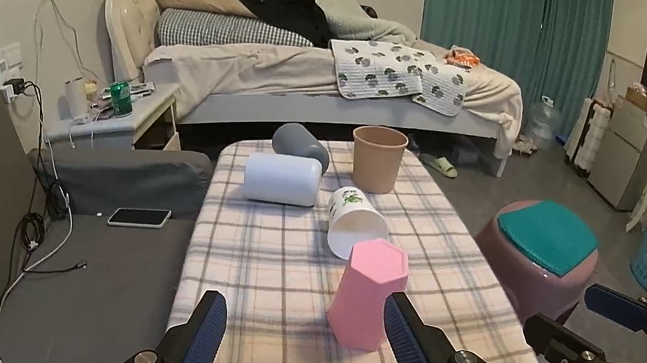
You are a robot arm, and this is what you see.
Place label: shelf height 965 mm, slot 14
Which of the two, the bed @ column 316, row 71 or the tan cup @ column 378, row 165, is further from the camera? Answer in a sentence.
=> I think the bed.
Width of the tan cup @ column 378, row 165 please. Roughly is fine. Tell me briefly.
=> About 8 cm.
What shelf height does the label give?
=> 965 mm
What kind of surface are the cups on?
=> They are on a surface covered with a plaid cloth.
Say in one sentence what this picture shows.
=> Several cups and cup-like containers, some upright and some on their sides, are in front of a robot's grippers in a bedroom.
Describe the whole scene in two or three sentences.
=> A group of pink, white, tan and dark grey containers sits in the middle of the view, with dark gripper fingers along the bottom edge. Behind them is a bed with rumpled bedding, with a bedside table to the left and a teal curtain to the right. A phone lies on a grey surface at the left, and a pink stool with a teal top stands on the right.
